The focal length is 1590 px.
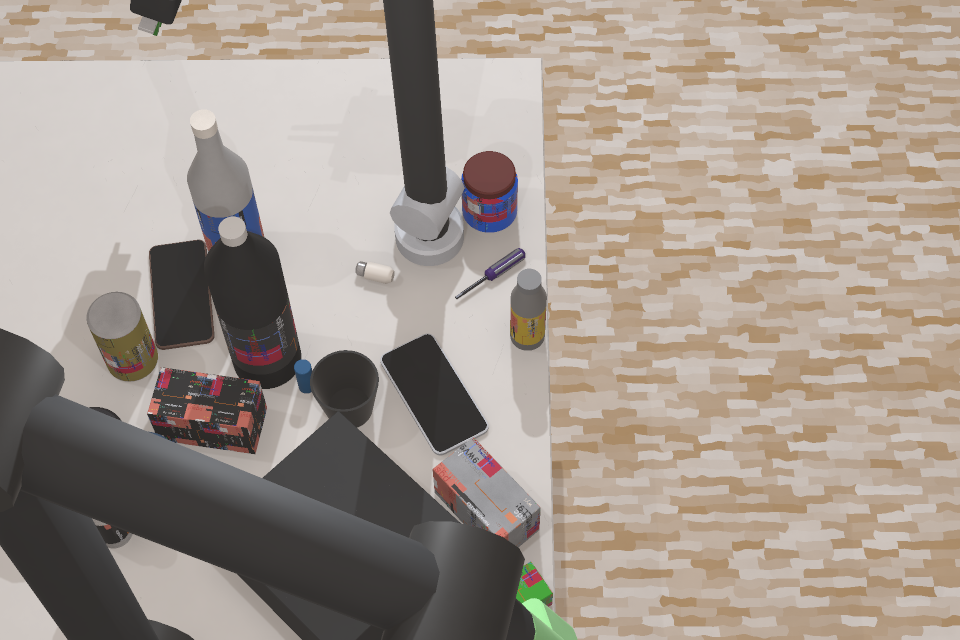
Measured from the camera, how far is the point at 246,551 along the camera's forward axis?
1.190 metres

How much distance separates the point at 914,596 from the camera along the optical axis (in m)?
2.610

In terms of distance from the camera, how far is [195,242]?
2.122 meters

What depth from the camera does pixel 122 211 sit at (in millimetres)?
2157

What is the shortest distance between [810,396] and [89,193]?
4.293 feet

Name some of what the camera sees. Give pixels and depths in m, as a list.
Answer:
- phone [180, 295]: 2.082 m
- cylinder [303, 375]: 1.975 m

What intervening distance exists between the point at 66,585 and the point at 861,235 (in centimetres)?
194.8

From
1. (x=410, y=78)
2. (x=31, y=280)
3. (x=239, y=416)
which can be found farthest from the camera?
(x=31, y=280)

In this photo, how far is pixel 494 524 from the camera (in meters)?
1.852

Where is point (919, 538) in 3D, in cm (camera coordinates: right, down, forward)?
(73.4, 36.5, 265.9)

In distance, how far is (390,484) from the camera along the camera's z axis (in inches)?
73.12

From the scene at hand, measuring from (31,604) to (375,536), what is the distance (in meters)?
0.810

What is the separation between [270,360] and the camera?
6.435 ft

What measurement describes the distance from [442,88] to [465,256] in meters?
0.281

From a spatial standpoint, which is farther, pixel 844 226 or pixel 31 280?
pixel 844 226

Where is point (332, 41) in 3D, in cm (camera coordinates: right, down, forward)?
(-29.5, -55.8, 318.8)

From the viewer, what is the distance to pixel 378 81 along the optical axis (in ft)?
7.416

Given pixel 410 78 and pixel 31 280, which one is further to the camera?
pixel 31 280
